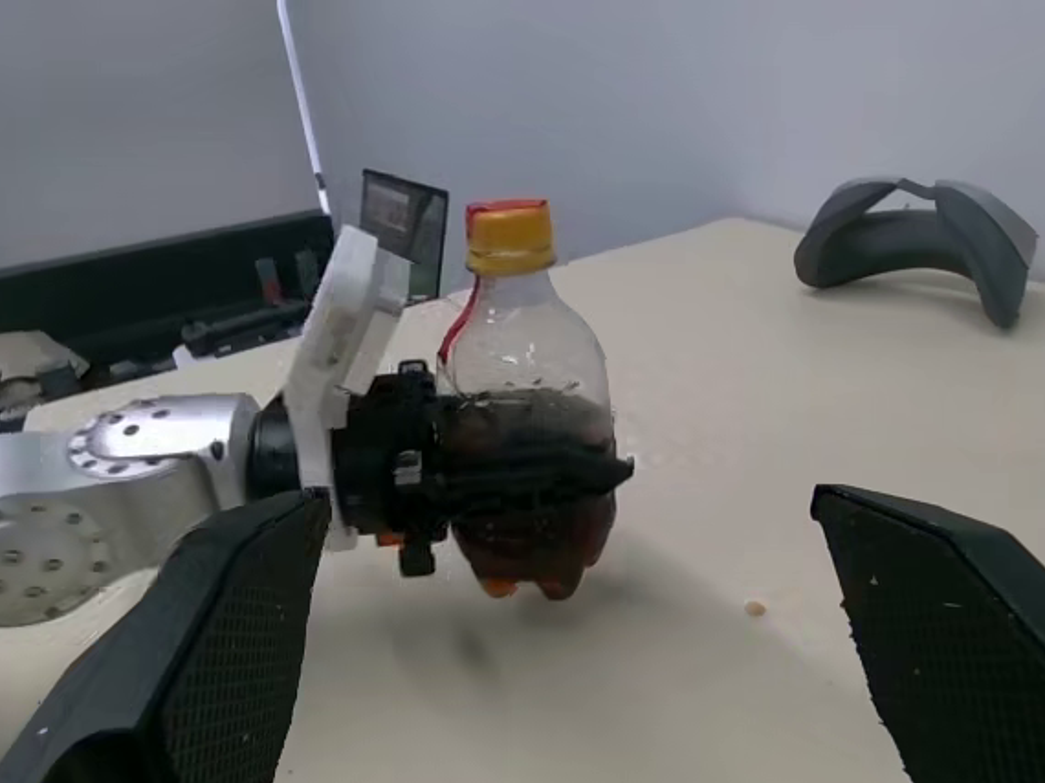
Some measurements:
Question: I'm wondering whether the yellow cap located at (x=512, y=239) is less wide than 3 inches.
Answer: yes

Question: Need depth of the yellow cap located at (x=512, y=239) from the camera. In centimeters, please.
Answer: 25.5 centimeters

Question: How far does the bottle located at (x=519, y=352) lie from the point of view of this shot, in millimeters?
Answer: 270 millimeters

